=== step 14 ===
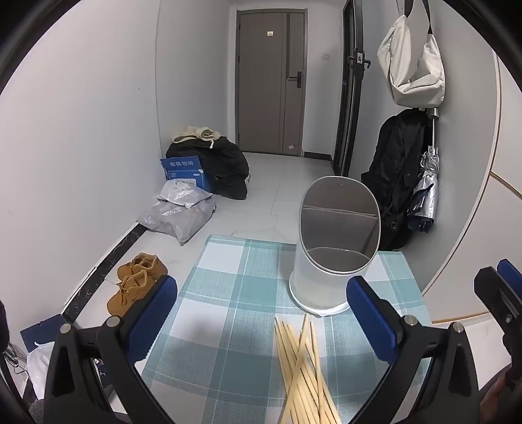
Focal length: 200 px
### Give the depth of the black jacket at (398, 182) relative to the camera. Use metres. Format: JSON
{"estimate_m": 0.44}

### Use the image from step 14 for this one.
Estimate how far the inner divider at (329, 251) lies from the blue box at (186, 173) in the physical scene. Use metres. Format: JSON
{"estimate_m": 1.21}

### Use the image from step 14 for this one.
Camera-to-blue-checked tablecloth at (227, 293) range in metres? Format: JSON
{"estimate_m": 0.31}

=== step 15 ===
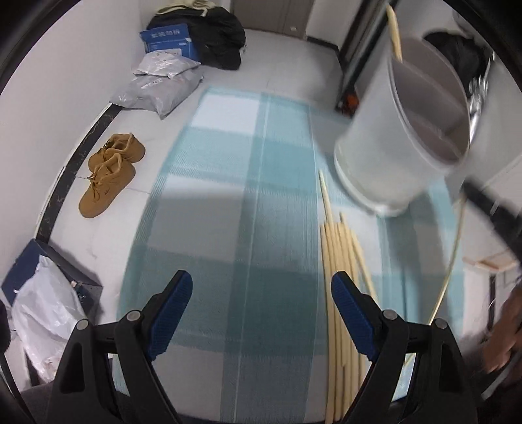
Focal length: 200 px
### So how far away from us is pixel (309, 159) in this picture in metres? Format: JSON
{"estimate_m": 0.21}

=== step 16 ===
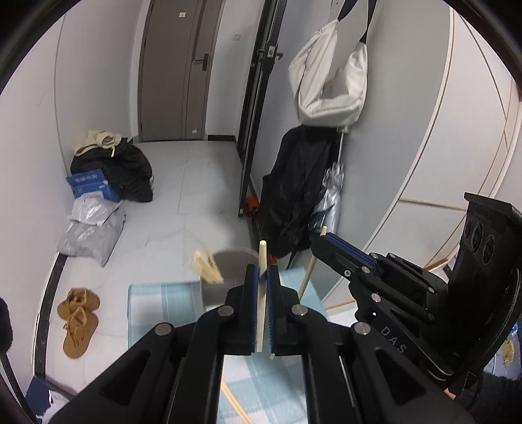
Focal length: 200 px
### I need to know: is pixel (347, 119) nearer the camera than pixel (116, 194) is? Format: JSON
{"estimate": true}

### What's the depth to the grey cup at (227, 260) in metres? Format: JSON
{"estimate_m": 0.31}

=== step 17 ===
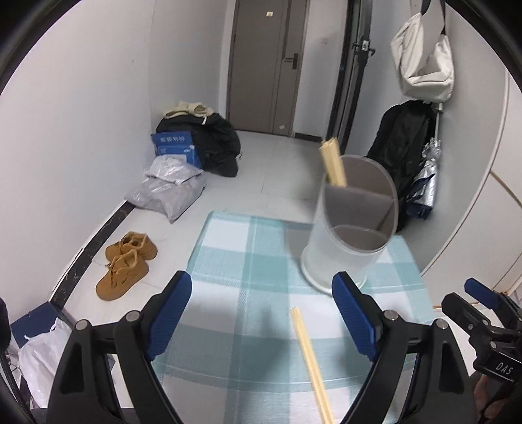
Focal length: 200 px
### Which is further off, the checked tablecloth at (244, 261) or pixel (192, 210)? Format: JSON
{"estimate": "pixel (192, 210)"}

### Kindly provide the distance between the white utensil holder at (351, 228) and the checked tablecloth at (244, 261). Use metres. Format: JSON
{"estimate_m": 0.17}

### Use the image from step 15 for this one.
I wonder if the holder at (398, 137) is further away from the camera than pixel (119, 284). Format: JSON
{"estimate": false}

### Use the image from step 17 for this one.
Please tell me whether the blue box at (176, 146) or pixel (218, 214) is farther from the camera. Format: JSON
{"estimate": "blue box at (176, 146)"}

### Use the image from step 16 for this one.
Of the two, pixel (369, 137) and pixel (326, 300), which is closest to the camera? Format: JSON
{"estimate": "pixel (369, 137)"}

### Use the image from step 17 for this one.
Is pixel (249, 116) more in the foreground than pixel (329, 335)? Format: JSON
{"estimate": false}

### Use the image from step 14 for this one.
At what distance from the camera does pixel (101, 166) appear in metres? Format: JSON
{"estimate_m": 0.71}

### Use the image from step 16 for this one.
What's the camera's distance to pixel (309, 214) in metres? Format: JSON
{"estimate_m": 0.57}

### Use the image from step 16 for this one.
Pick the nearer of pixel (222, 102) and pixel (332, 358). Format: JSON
{"estimate": "pixel (332, 358)"}

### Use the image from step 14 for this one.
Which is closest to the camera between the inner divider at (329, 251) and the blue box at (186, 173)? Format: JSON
{"estimate": "inner divider"}

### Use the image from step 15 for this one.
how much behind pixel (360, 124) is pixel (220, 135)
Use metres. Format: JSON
{"estimate_m": 0.05}

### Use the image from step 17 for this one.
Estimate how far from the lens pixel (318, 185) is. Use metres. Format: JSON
{"estimate_m": 1.45}

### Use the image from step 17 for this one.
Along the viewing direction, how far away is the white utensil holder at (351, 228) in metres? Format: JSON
{"estimate_m": 0.23}

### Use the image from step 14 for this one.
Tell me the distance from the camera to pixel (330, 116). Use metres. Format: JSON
{"estimate_m": 2.07}

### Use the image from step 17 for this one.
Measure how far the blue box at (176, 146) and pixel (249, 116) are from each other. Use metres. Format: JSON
{"estimate_m": 1.49}

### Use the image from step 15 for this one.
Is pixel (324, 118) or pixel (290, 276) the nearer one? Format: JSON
{"estimate": "pixel (290, 276)"}

